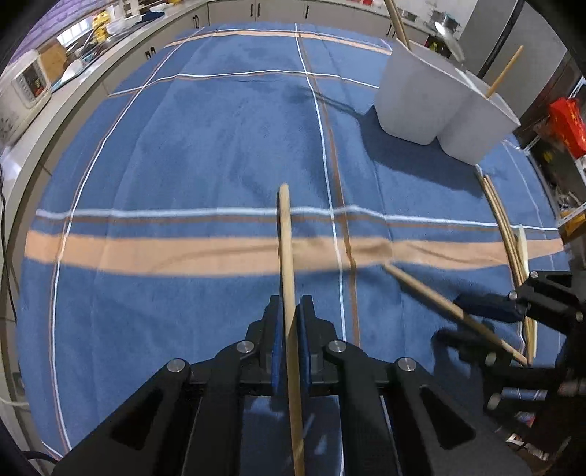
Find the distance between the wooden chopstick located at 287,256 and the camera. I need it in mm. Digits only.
133
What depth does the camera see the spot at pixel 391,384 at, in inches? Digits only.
2.4
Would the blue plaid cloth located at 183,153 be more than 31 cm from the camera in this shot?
no
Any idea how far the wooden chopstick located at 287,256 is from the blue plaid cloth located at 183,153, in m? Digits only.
0.118
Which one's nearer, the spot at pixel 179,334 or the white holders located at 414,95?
spot at pixel 179,334
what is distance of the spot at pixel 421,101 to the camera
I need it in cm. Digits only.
13.9
